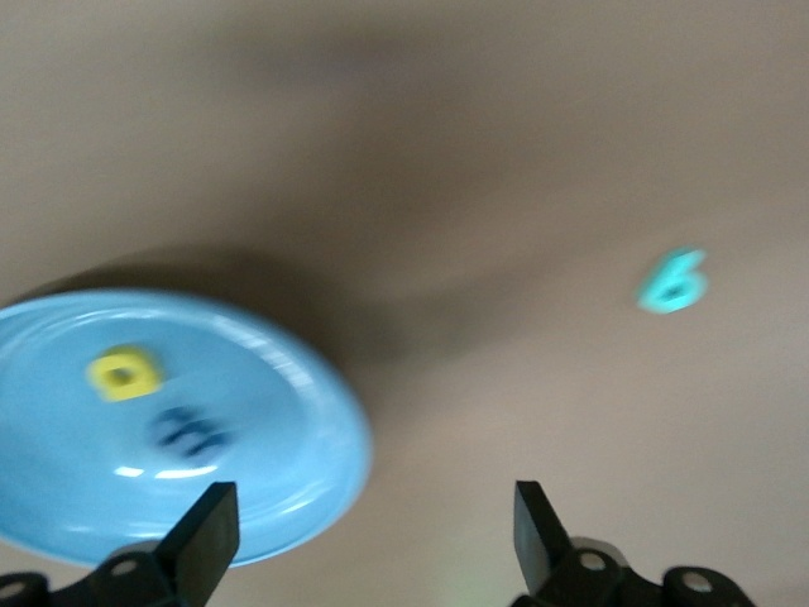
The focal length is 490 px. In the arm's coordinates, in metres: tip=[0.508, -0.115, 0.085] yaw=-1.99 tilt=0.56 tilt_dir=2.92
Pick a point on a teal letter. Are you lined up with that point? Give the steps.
Teal letter: pixel (670, 281)
Spot straight below the gripper: (363, 328)
Offset right in the picture ≈ 0.149 m
Offset up in the picture ≈ 0.016 m
Picture right, in the arm's axes = (cos(yaw), sin(yaw)) = (cos(-1.99), sin(-1.99)) = (-0.407, -0.913)
Picture up, in the arm's axes = (-sin(yaw), cos(yaw)) = (0.913, -0.407)
Move = offset right × picture right + offset up × picture up = 0.149 × (-0.407, -0.913) + 0.016 × (0.913, -0.407) = (-0.046, -0.143) m
Target = tip + move = (0.508, -0.115) + (-0.046, -0.143) = (0.462, -0.258) m
Distance to move = √((-0.046)² + (-0.143)²) = 0.150 m
Lined up (within 0.02 m)? 0.150 ≥ 0.02, so no
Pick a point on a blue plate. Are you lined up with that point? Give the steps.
Blue plate: pixel (272, 436)
Spot straight below the gripper: (363, 328)
Offset right in the picture ≈ -0.054 m
Offset up in the picture ≈ -0.061 m
Picture right, in the arm's axes = (cos(yaw), sin(yaw)) = (cos(-1.99), sin(-1.99)) = (-0.407, -0.913)
Picture up, in the arm's axes = (-sin(yaw), cos(yaw)) = (0.913, -0.407)
Move = offset right × picture right + offset up × picture up = -0.054 × (-0.407, -0.913) + (-0.061) × (0.913, -0.407) = (-0.034, 0.074) m
Target = tip + move = (0.508, -0.115) + (-0.034, 0.074) = (0.474, -0.041) m
Distance to move = √((-0.034)² + 0.074²) = 0.081 m
Lined up (within 0.02 m)? 0.081 ≥ 0.02, so no
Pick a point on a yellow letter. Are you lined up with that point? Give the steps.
Yellow letter: pixel (125, 376)
Spot straight below the gripper: (363, 328)
Offset right in the picture ≈ -0.113 m
Offset up in the picture ≈ -0.010 m
Picture right, in the arm's axes = (cos(yaw), sin(yaw)) = (cos(-1.99), sin(-1.99)) = (-0.407, -0.913)
Picture up, in the arm's axes = (-sin(yaw), cos(yaw)) = (0.913, -0.407)
Move = offset right × picture right + offset up × picture up = -0.113 × (-0.407, -0.913) + (-0.010) × (0.913, -0.407) = (0.037, 0.107) m
Target = tip + move = (0.508, -0.115) + (0.037, 0.107) = (0.545, -0.008) m
Distance to move = √(0.037² + 0.107²) = 0.113 m
Lined up (within 0.02 m)? 0.113 ≥ 0.02, so no
